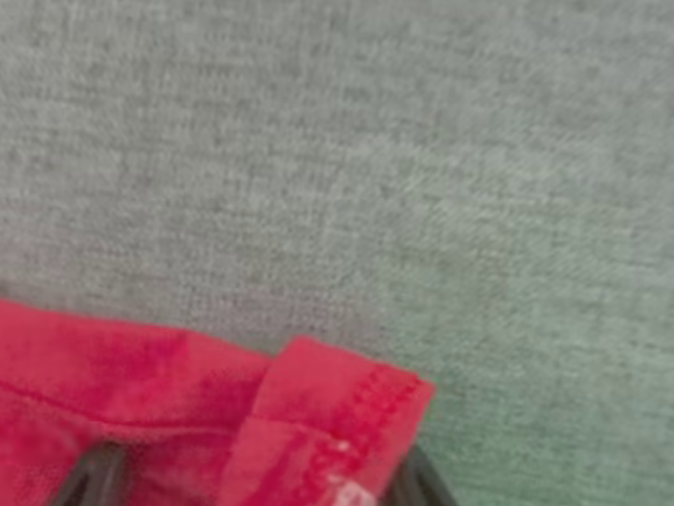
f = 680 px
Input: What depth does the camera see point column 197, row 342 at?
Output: Approximately 0.092 m
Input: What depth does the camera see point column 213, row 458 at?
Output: Approximately 0.089 m
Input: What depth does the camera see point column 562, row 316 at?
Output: Approximately 0.103 m
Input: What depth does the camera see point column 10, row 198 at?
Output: Approximately 0.097 m
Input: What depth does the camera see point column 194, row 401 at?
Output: Approximately 0.088 m
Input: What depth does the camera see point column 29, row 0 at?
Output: Approximately 0.102 m
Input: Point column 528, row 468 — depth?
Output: Approximately 0.100 m
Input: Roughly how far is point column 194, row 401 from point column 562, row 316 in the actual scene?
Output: Approximately 0.054 m
